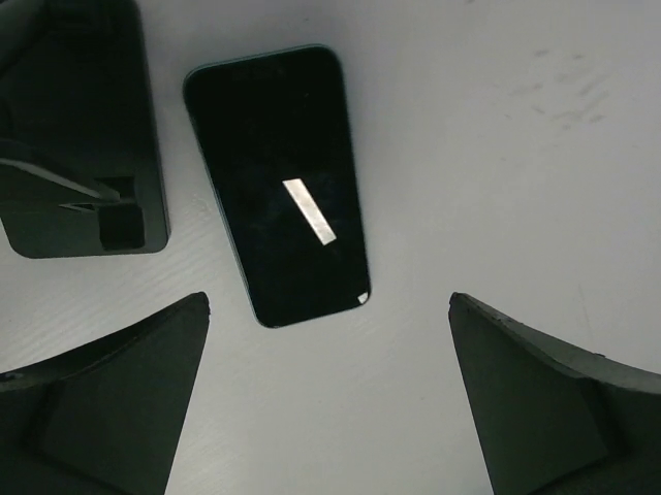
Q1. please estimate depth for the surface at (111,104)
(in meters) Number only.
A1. 0.168

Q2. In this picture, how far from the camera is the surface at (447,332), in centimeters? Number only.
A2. 28.6

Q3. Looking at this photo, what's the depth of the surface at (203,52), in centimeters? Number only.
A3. 17.3

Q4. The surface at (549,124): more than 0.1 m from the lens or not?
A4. Yep

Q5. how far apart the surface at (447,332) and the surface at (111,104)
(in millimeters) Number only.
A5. 241

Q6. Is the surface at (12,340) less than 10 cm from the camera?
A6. Nope

